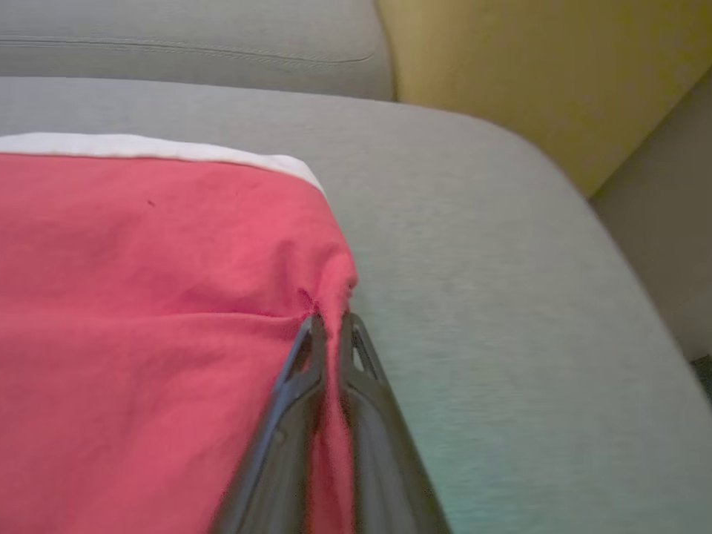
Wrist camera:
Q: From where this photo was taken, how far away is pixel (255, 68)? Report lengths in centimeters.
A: roughly 40.8 cm
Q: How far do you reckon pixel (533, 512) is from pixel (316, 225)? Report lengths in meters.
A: roughly 0.152 m
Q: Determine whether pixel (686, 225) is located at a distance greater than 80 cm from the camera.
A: no
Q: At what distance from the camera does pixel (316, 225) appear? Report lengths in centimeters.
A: roughly 16.9 cm
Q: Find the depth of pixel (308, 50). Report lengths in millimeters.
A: roughly 436 mm
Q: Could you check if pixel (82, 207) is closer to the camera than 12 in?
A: yes
